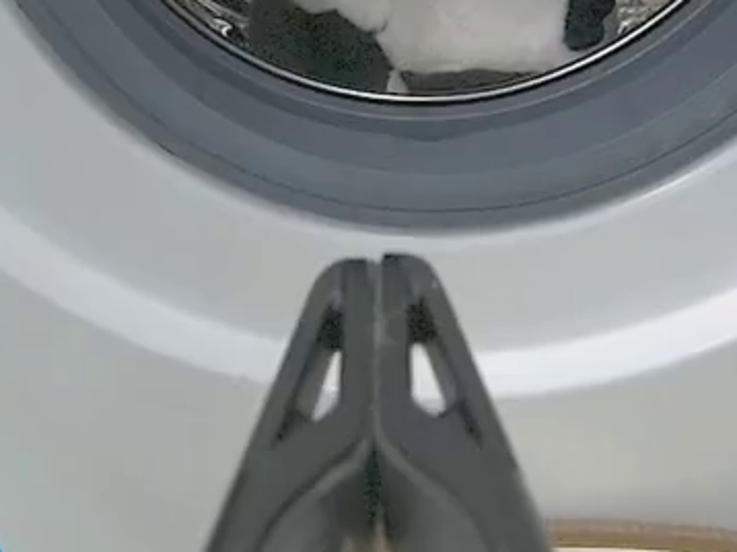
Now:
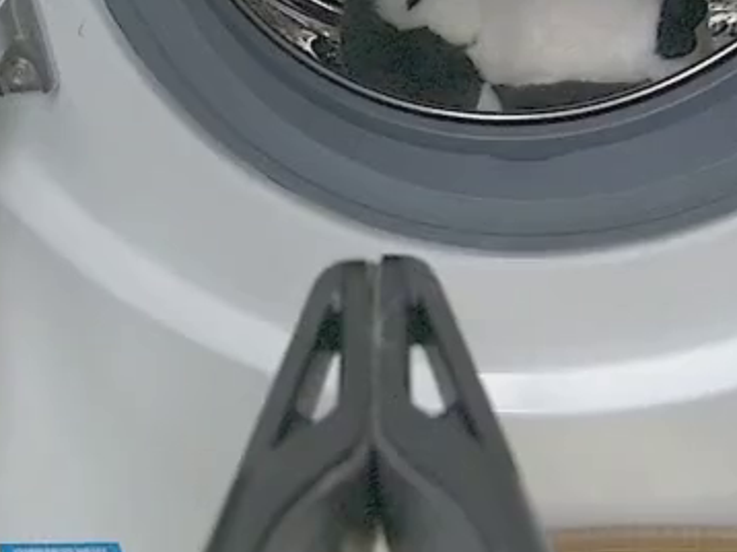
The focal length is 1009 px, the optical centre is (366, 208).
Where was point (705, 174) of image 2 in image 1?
[602, 151]
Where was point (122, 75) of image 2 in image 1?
[2, 26]
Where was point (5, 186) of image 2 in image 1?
out of view
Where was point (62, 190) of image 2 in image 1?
out of view
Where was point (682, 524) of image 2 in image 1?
[579, 518]
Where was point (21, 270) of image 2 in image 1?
out of view
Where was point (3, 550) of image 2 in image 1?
out of view
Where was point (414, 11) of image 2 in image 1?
out of view
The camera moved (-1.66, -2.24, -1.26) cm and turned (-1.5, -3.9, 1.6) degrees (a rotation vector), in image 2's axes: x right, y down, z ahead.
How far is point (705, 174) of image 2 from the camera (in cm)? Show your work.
Same point in image 1: (602, 151)
Lens distortion: small
With the camera's turn undone = (602, 151) rotated by (1.5, 3.9, -1.6) degrees = (674, 115)
Disparity in y = 115 − 174 = -59 px
Pixels from centre = 115 − 208 = -93 px
Depth = (focal length × move down − pixels from centre × move ahead) ÷ disparity = (1009 × (-2.24) − (-93) × (-1.26)) ÷ (-59) = (-2260.16 − 117.18) ÷ (-59) = -2377.34 ÷ (-59) = 40.3 cm
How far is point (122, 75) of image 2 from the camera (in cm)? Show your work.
Same point in image 1: (2, 26)
Lens distortion: small
With the camera's turn undone = (2, 26) rotated by (1.5, 3.9, -1.6) degrees = (71, 12)
Disparity in y = 12 − 75 = -63 px
Pixels from centre = 12 − 208 = -196 px
Depth = (focal length × move down − pixels from centre × move ahead) ÷ disparity = (1009 × (-2.24) − (-196) × (-1.26)) ÷ (-63) = (-2260.16 − 246.96) ÷ (-63) = -2507.12 ÷ (-63) = 39.8 cm
